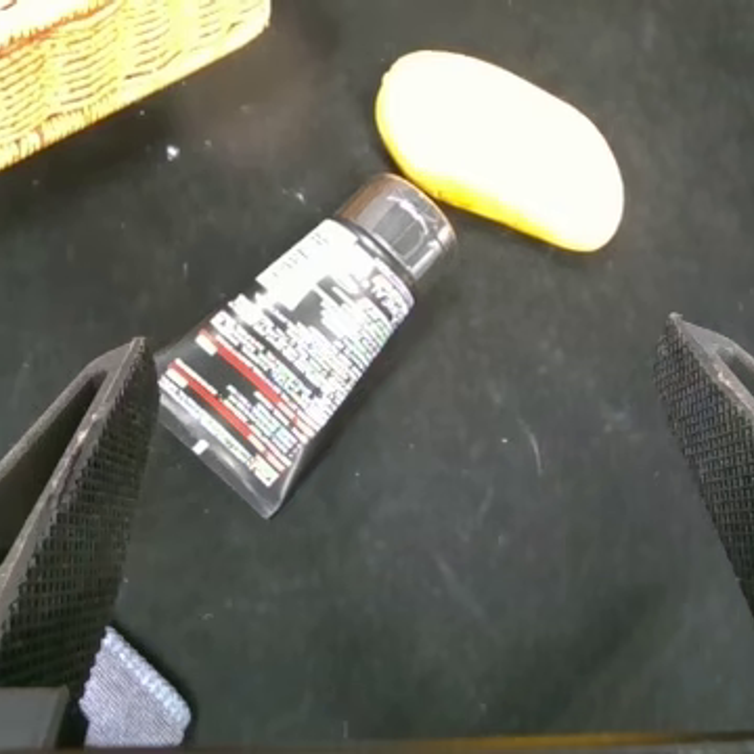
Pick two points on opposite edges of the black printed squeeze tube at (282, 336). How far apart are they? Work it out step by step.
True size ≈ 12.9 cm
Endpoints: (201, 459), (388, 176)
Apparent size = √((388 - 201)² + (459 - 176)²) = 339 px
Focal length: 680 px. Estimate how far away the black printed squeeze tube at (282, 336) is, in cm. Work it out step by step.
Depth = focal length × true size / apparent size = 680 × 12.9 / 339 = 25.9 cm
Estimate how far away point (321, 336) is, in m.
0.250
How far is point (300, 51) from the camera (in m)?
0.318
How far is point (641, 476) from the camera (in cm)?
29.8
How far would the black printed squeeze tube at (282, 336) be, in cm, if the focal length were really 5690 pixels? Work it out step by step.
Depth = focal length × true size / apparent size = 5690 × 12.9 / 339 = 216.5 cm
